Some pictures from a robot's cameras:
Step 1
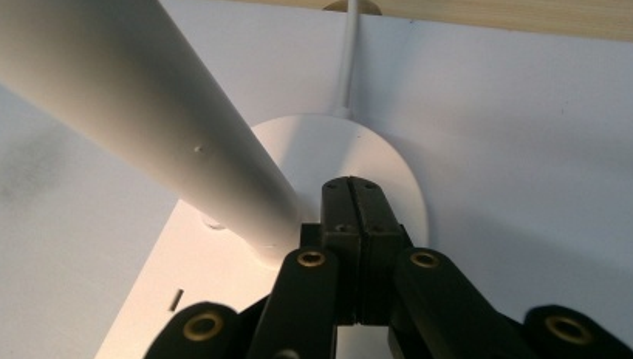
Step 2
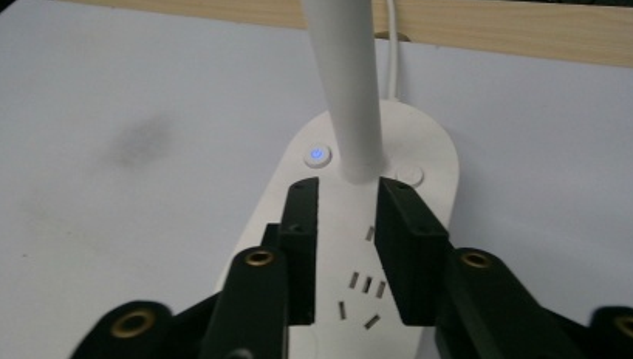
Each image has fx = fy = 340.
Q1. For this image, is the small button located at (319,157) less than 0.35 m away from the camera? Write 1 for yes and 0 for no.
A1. 1

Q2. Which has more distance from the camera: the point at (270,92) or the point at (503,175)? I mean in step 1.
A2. point at (270,92)

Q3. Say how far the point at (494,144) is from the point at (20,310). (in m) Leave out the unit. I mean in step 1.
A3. 0.241

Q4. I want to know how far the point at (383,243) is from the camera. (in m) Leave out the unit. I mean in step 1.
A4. 0.072

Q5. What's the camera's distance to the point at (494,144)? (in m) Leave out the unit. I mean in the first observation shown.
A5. 0.143

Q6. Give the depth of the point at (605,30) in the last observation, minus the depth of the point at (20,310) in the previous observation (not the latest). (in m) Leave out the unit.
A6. 0.066

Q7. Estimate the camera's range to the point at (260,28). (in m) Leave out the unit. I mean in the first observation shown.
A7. 0.208

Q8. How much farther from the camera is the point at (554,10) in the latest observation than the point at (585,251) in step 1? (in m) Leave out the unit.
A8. 0.137

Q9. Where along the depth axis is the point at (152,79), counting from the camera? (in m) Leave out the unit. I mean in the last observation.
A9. 0.312

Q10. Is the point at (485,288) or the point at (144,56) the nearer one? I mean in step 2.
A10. point at (485,288)

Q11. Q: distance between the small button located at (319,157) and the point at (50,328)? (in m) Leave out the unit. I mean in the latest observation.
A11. 0.199

